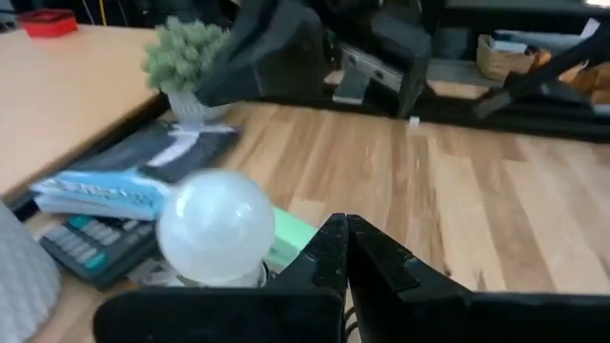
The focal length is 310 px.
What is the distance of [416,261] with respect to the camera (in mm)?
69

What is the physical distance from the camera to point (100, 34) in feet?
3.038

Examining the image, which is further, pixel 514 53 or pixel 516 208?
pixel 514 53

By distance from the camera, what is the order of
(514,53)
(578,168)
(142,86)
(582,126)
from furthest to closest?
(514,53)
(142,86)
(582,126)
(578,168)

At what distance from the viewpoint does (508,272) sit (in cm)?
28.3

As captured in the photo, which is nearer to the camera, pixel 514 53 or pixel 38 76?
pixel 38 76

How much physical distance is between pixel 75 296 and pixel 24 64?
753 mm

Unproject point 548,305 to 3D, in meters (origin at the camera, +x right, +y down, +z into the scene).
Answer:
(0.026, 0.014, 0.034)

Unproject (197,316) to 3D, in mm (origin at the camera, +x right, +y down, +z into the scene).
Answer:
(-12, 16, 35)

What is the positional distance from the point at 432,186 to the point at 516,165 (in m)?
0.135

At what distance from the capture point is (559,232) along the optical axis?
32.1cm

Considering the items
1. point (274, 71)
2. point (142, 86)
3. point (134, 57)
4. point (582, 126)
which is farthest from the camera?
point (134, 57)

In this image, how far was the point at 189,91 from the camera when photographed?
43.5 cm

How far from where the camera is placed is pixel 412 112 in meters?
0.497

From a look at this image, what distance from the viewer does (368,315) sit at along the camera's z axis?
2.94 inches

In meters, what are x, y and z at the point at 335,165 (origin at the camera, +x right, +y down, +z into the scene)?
(0.036, -0.012, 0.410)

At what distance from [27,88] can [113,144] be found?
366 millimetres

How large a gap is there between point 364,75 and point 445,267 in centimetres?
20.3

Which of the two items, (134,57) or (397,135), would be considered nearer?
(397,135)

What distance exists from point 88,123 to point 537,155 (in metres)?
0.690

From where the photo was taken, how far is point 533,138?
46.3 centimetres

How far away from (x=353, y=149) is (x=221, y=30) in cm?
25.8

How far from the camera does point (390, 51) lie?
0.533 feet
